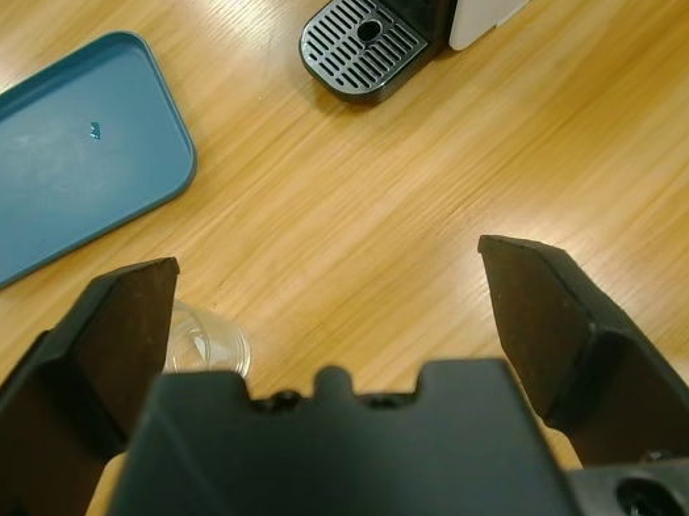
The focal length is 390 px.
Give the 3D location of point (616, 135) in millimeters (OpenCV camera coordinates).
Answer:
(201, -90, 302)

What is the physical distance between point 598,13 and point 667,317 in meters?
0.241

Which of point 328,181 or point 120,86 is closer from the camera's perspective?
point 328,181

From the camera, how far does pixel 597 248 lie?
285mm

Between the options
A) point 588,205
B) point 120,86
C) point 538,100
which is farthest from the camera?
point 120,86

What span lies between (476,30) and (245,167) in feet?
0.681

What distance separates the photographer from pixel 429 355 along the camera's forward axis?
0.911 ft

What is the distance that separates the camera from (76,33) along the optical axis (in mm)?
369

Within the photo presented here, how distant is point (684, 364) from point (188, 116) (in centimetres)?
41.7

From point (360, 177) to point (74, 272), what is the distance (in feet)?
0.813

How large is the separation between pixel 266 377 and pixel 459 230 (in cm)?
18.1

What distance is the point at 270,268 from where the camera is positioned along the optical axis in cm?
30.2

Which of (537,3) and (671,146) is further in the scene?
(537,3)

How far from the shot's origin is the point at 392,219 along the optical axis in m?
0.302

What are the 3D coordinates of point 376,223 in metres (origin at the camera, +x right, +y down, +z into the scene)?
(0.024, -0.026, 0.303)

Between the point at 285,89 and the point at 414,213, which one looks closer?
the point at 414,213

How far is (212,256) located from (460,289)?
0.633 feet

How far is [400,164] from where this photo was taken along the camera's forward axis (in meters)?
0.312

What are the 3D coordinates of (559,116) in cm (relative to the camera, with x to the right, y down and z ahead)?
(16.2, -10.7, 30.9)

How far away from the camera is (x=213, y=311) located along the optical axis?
0.977ft

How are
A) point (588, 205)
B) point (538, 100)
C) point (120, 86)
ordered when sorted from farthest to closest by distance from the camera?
point (120, 86)
point (538, 100)
point (588, 205)

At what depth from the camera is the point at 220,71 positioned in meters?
0.345

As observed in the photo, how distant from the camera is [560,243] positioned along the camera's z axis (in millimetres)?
288
